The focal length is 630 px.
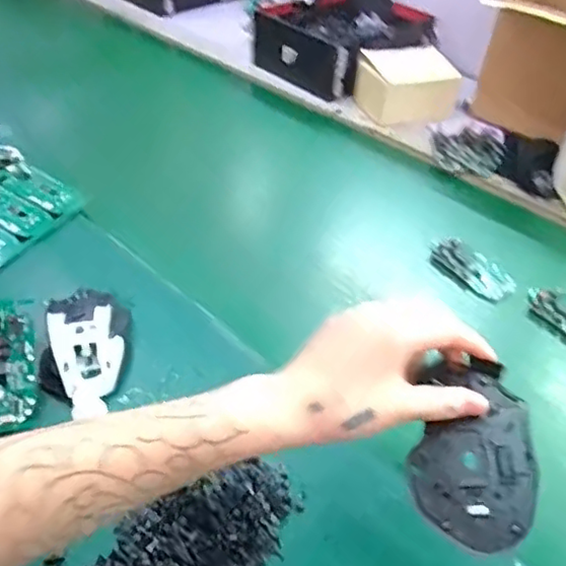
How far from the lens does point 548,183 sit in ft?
2.537

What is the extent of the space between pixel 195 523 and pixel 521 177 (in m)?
0.586

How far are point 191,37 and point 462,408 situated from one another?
116.4 cm

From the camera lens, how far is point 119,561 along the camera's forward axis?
42.4cm

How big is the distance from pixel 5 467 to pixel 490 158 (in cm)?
70.2

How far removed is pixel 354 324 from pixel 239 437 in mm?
96

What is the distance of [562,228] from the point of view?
0.745m

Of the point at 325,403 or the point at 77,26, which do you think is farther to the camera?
the point at 77,26

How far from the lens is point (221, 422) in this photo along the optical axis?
1.160ft

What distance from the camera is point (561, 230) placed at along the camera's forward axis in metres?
0.745

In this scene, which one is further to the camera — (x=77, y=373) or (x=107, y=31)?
(x=107, y=31)

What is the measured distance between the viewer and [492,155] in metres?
0.834

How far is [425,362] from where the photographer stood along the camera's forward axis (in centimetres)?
41.3

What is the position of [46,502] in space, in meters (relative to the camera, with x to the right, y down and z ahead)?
(-0.120, 0.112, 0.325)

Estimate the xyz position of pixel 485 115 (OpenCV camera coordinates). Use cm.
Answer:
(28.9, -24.0, 89.7)

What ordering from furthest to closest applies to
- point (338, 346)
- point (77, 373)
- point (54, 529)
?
1. point (77, 373)
2. point (338, 346)
3. point (54, 529)

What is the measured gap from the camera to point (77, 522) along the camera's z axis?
342mm

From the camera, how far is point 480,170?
0.802 m

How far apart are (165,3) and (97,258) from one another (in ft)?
2.211

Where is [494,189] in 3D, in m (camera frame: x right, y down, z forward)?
(0.266, -0.118, 0.790)

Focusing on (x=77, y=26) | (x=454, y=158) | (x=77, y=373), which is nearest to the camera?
(x=77, y=373)

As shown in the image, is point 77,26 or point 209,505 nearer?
point 209,505

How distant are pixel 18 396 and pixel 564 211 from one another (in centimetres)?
62.2
